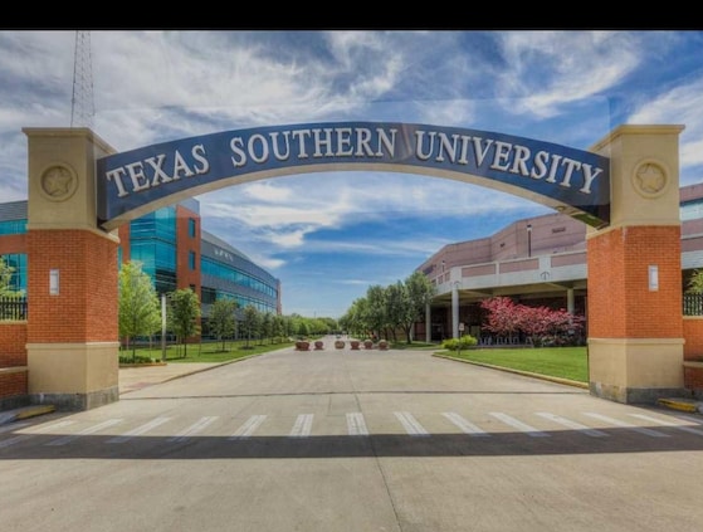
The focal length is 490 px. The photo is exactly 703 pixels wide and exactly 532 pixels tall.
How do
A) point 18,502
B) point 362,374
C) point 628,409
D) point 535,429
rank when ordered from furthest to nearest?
point 362,374 > point 628,409 > point 535,429 > point 18,502

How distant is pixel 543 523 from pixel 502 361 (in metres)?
22.1

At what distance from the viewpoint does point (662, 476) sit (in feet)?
20.1

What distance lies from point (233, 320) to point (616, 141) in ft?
127

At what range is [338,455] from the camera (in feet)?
23.7

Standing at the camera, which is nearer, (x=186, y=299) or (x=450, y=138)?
(x=450, y=138)

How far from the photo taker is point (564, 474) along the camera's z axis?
20.3 feet

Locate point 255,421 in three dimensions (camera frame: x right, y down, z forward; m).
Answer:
(-2.00, 3.27, 10.14)

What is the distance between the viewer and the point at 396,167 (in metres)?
12.6

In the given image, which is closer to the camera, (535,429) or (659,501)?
(659,501)

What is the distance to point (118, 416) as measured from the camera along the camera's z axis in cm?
1080

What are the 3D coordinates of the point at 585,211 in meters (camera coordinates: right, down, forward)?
(6.04, -1.39, 12.59)

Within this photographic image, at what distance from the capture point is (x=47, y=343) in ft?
37.7

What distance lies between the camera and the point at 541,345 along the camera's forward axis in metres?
41.3

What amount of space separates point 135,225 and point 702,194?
209 ft

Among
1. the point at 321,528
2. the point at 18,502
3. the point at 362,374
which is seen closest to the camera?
the point at 321,528

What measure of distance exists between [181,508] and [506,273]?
47.9m

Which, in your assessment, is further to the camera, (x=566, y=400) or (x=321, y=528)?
(x=566, y=400)

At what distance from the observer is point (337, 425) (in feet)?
31.2

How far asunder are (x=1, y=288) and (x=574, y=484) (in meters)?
34.1

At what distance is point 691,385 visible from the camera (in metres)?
11.6

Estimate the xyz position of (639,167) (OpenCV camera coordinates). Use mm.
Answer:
(7184, -2442, 12191)

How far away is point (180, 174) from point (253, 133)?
2.12 metres
